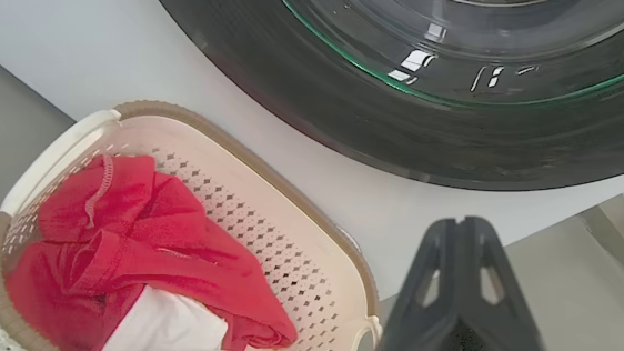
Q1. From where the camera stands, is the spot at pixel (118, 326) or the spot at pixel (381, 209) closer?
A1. spot at pixel (118, 326)

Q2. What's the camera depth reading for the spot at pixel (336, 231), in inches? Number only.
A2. 22

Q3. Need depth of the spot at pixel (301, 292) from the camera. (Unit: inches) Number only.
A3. 23

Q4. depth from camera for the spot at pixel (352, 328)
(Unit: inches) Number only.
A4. 22

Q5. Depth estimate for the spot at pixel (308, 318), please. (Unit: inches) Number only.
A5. 23

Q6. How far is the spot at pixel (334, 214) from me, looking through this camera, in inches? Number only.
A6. 22

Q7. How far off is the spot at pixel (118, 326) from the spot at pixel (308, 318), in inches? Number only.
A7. 8

